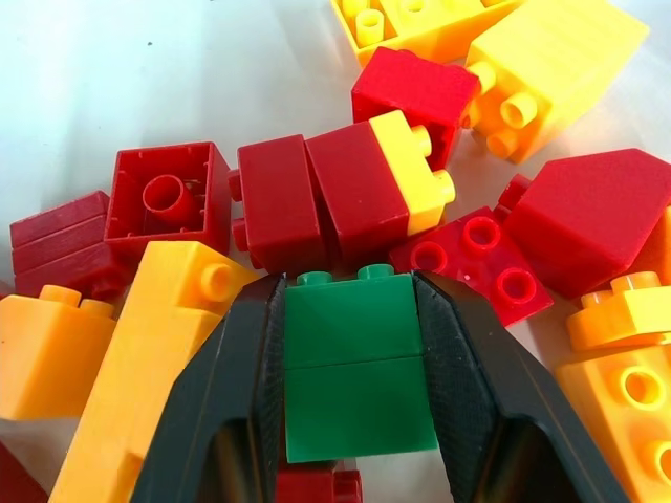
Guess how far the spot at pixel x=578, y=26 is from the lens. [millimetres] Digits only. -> 110
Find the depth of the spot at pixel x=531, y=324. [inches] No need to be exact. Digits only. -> 4
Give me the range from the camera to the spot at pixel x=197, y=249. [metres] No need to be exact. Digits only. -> 0.10
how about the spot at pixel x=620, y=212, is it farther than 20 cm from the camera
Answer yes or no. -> no
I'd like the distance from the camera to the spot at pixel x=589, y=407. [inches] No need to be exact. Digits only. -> 3
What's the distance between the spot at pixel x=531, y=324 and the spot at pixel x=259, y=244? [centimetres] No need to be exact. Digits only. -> 8
